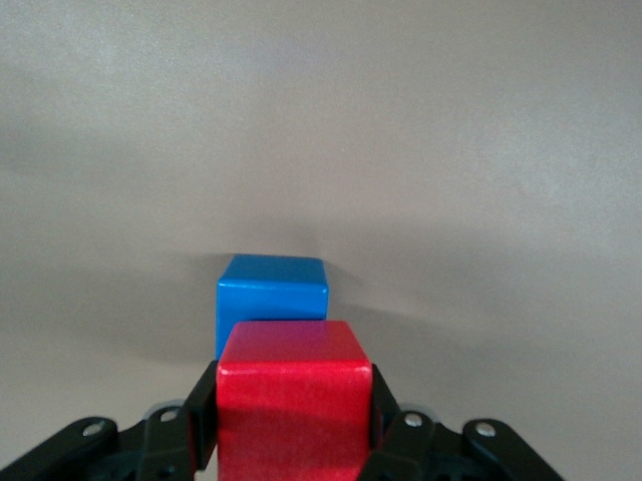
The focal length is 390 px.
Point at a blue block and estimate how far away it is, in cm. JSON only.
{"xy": [272, 300], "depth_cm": 17.3}
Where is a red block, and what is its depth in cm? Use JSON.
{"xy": [293, 409], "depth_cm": 13.0}
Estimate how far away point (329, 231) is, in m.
0.215
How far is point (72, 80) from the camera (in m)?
0.190
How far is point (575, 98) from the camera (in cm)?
20.8
